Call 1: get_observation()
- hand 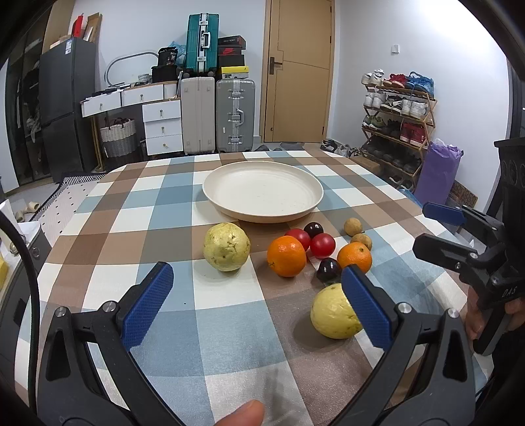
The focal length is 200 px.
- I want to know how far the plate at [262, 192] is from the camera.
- 0.35 m
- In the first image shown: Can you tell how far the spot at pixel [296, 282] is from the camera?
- 0.19 m
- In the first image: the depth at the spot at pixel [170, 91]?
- 1.42 m
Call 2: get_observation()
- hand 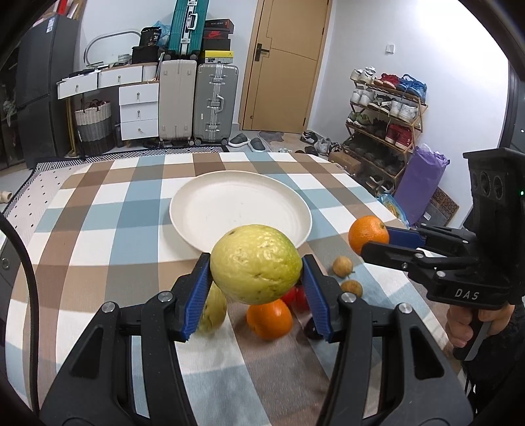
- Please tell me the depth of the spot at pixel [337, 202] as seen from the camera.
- 0.38 m
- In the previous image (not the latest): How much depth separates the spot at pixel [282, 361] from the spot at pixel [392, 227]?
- 0.16 m
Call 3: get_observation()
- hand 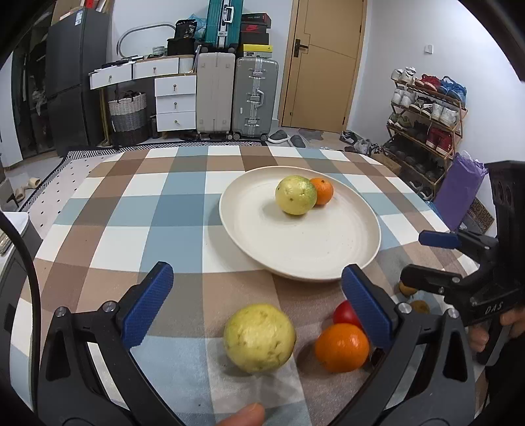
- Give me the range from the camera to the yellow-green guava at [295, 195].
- 0.22 m
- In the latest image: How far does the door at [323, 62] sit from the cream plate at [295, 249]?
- 2.34 m
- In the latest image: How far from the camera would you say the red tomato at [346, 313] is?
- 0.13 m
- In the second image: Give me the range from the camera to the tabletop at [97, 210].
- 0.25 m
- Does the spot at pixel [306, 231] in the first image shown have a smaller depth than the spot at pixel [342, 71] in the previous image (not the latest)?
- yes
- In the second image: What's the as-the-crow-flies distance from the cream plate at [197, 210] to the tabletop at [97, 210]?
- 0.17 m
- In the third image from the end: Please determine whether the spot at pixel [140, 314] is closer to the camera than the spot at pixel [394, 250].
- yes
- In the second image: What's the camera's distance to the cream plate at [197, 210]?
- 0.29 m
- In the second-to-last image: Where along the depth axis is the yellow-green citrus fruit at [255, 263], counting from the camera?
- 0.09 m
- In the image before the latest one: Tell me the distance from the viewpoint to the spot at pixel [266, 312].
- 0.14 m
